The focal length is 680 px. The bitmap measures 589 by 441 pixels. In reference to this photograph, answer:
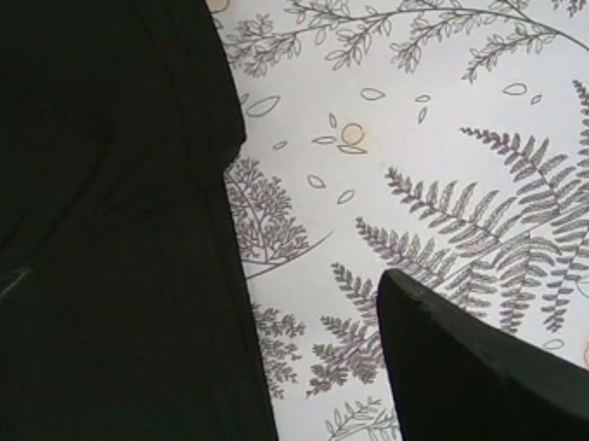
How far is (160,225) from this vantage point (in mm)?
214

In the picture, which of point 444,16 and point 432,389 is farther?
point 444,16

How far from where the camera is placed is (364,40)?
213mm

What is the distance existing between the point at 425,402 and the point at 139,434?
0.483 ft

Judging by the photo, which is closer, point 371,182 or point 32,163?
point 32,163

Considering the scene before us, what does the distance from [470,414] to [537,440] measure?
0.021 m

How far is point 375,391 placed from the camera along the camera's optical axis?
26.6 centimetres

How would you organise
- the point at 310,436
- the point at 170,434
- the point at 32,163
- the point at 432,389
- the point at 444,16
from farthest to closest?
the point at 310,436, the point at 170,434, the point at 444,16, the point at 32,163, the point at 432,389

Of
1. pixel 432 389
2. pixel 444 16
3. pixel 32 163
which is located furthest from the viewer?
pixel 444 16

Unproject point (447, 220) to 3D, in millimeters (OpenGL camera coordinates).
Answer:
(53, 0, -247)

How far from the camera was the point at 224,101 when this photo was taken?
0.204 m

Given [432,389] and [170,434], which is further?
[170,434]

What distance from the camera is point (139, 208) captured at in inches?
8.25

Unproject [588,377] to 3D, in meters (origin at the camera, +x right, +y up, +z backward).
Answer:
(0.038, -0.021, -0.095)

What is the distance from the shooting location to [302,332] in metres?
0.246

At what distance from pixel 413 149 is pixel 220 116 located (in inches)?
2.66

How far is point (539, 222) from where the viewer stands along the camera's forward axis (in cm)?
26.0

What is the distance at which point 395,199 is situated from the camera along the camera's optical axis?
23.7 centimetres

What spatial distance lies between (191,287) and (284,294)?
34 mm

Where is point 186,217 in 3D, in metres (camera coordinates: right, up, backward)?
(-0.035, 0.001, -0.215)

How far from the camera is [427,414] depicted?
12.3 centimetres

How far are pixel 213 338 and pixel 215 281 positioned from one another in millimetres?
22
